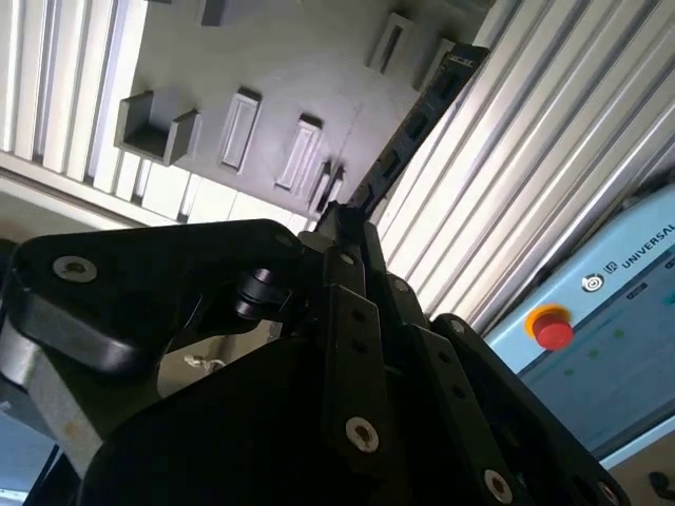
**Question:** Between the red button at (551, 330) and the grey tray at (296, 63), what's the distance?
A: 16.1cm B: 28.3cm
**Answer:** B

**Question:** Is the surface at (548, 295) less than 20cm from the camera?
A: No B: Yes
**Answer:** A

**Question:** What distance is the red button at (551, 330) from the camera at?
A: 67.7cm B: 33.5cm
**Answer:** B

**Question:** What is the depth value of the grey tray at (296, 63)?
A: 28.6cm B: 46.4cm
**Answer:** A

